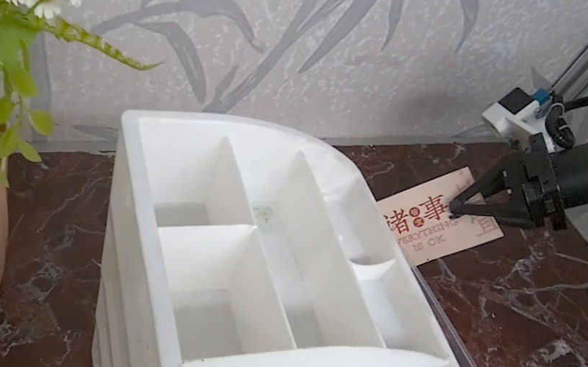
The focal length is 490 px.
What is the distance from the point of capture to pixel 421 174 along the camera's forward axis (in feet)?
2.595

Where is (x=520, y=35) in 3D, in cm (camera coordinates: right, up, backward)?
(30.9, 19.2, -81.4)

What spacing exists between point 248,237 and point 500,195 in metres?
0.478

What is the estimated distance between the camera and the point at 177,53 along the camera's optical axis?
1.919ft

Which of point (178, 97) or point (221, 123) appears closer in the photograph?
point (221, 123)

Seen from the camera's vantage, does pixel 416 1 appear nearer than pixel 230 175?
No

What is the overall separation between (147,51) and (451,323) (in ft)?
1.529

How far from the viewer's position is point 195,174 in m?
0.290

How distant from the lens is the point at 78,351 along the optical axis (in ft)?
1.343

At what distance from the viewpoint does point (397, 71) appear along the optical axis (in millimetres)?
762

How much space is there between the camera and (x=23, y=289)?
0.425 metres

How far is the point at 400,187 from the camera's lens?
75.2 centimetres

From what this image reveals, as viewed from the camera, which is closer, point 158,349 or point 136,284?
point 158,349

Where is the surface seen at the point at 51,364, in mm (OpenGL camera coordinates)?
(-218, -153, -393)

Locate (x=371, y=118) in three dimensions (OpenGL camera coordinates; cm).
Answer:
(10.9, 8.9, -80.9)

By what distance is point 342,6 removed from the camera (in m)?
0.644

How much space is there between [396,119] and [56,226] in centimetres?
55.2

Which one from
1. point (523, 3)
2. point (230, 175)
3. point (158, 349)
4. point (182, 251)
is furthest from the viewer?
point (523, 3)

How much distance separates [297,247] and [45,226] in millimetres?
322

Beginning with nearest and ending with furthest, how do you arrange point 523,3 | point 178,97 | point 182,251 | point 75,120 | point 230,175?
point 182,251 < point 230,175 < point 75,120 < point 178,97 < point 523,3

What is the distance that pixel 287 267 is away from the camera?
29.6cm

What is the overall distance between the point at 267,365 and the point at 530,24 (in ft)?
2.426

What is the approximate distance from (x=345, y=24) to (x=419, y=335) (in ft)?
1.510
